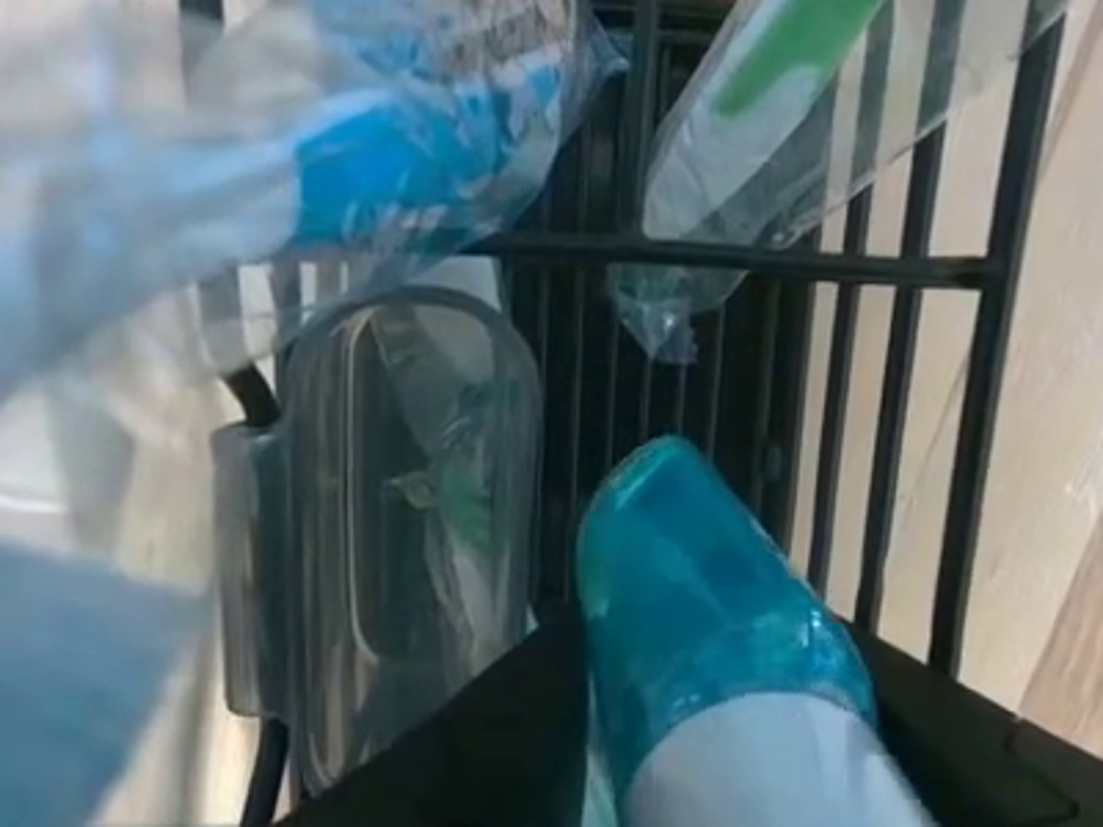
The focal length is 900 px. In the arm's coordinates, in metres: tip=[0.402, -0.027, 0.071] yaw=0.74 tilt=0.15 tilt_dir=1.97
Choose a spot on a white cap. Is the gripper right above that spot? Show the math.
White cap: at (737, 704)
Spot straight below the gripper: (700, 643)
Error right in the picture ≈ -0.002 m
Error up in the picture ≈ 0.008 m (measured in the arm's xy plane; from this camera angle, the point appears below the landing spot)
Picture right, in the arm's axes = (cos(yaw), sin(yaw)) = (cos(0.74), sin(0.74)) = (0.738, 0.674)
Picture up, in the arm's axes = (-sin(yaw), cos(yaw)) = (-0.674, 0.738)
Move = error right × picture right + error up × picture up = -0.002 × (0.738, 0.674) + 0.008 × (-0.674, 0.738) = (-0.007, 0.005) m
Goal = tip + move = (0.402, -0.027) + (-0.007, 0.005) = (0.395, -0.022) m
Length of the move = √((-0.007)² + 0.005²) = 0.009 m
Lined up (within 0.02 m)? 0.009 < 0.02, so yes
